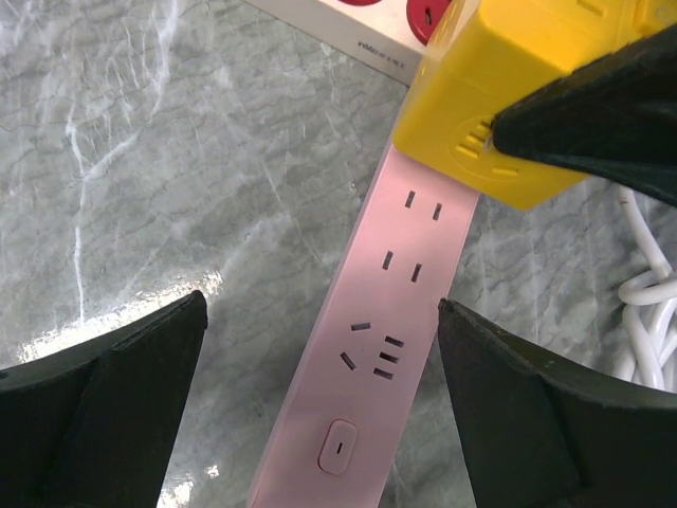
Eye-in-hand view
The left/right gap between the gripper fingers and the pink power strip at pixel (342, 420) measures 0.008m right.
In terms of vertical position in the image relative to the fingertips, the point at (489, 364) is further down.
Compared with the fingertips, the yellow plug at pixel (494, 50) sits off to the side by 0.043m right.
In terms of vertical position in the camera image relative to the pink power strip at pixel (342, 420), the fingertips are further up.
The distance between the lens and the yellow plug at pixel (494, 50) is 0.098m.
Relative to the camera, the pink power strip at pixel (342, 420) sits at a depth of 0.150m.
